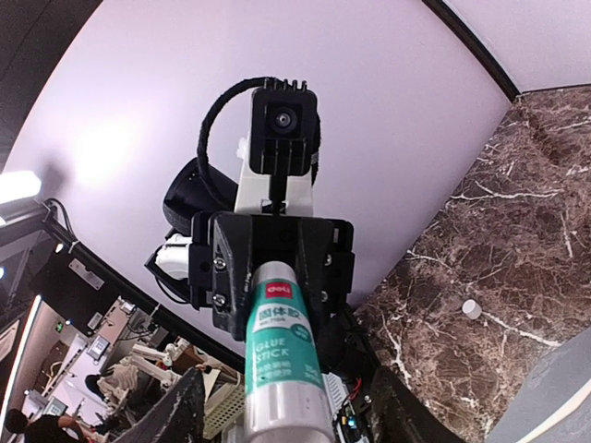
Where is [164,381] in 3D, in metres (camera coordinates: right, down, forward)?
(-0.515, 0.673, 1.152)

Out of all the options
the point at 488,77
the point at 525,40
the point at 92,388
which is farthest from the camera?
the point at 92,388

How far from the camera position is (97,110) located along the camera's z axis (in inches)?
23.36

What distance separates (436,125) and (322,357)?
1.873 feet

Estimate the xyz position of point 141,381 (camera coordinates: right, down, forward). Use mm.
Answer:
(-1401, 1540, 2570)

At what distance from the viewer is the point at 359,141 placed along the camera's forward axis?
2.183 ft

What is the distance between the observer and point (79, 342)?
3.16m

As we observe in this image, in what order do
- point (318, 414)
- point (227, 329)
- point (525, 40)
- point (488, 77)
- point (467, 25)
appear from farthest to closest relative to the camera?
1. point (488, 77)
2. point (467, 25)
3. point (525, 40)
4. point (227, 329)
5. point (318, 414)

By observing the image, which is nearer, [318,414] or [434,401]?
[318,414]

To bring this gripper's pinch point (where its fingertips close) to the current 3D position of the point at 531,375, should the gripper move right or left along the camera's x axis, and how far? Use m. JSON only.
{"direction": "right", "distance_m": 0.290}

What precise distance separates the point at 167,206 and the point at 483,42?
2.722ft

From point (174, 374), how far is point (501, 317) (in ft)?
4.08

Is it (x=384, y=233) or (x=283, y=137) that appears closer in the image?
(x=283, y=137)

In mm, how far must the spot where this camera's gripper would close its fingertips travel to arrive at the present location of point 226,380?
756

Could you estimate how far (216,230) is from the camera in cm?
17.3

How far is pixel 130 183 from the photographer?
2.102ft

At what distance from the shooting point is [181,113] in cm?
61.9

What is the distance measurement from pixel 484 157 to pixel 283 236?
0.65 meters

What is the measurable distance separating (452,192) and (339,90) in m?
0.34

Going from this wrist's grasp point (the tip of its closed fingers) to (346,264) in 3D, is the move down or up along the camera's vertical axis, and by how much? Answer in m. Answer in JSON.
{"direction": "up", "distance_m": 0.025}

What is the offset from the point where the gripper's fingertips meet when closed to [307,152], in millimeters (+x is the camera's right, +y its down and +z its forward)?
(11, -91, 82)

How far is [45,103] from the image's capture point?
56.9 cm

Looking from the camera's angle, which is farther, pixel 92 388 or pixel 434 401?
pixel 92 388

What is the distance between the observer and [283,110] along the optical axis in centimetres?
16.5

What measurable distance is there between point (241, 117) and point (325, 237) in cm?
53.0

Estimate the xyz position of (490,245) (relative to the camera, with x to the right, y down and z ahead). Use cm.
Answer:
(35.0, 3.9, 46.5)

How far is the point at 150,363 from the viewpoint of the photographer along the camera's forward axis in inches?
45.64
